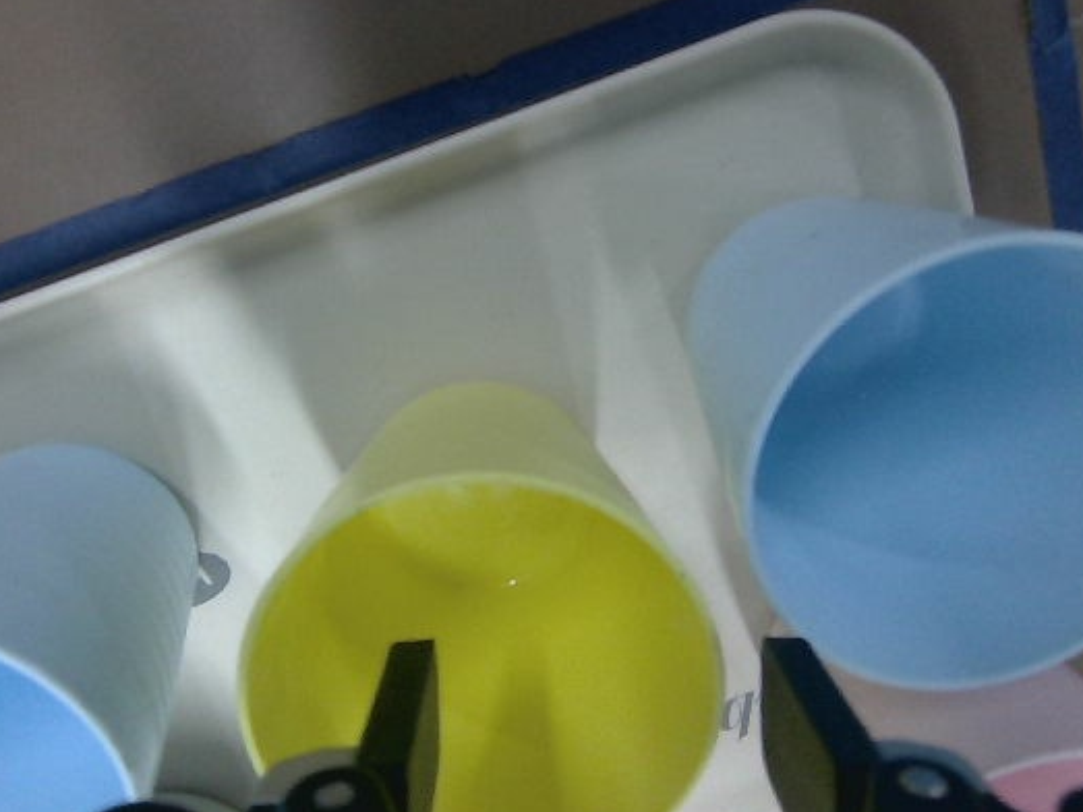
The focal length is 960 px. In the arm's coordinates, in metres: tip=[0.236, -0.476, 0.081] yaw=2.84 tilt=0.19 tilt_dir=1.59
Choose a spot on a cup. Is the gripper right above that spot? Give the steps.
Cup: at (483, 533)
Where the gripper would land: (562, 520)
Gap right in the picture ≈ -0.017 m
Gap up in the picture ≈ -0.004 m
Picture right, in the arm's axes = (cos(yaw), sin(yaw)) = (cos(2.84), sin(2.84)) = (-0.955, 0.297)
Picture up, in the arm's axes = (-sin(yaw), cos(yaw)) = (-0.297, -0.955)
Move = gap right * picture right + gap up * picture up = -0.017 * (-0.955, 0.297) + (-0.004) * (-0.297, -0.955) = (0.017, -0.001) m
New position = tip + move = (0.236, -0.476) + (0.017, -0.001) = (0.253, -0.477) m
Length of the move = sqrt(0.017^2 + (-0.001)^2) = 0.017 m
Lined up (within 0.02 m)? 0.017 < 0.02, so yes
